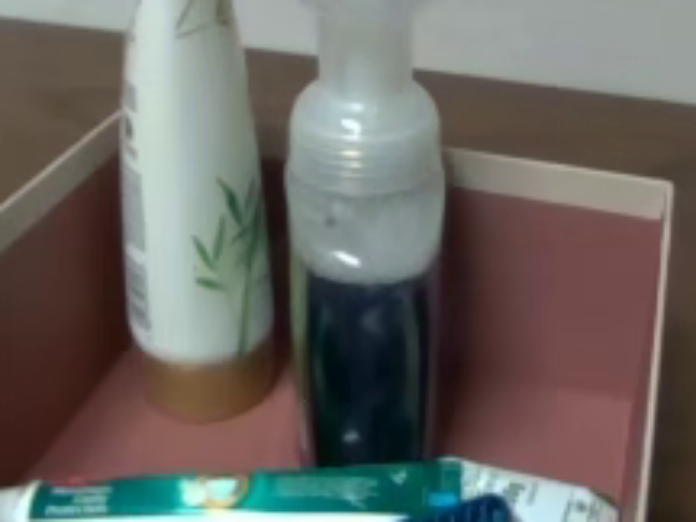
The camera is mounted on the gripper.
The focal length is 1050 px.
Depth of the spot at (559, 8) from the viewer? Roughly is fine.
56 cm
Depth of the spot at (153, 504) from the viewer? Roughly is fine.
29 cm
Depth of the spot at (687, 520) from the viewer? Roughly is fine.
32 cm
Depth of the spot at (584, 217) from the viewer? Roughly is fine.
33 cm
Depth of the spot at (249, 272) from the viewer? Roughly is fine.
32 cm
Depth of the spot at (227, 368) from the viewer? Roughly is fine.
34 cm
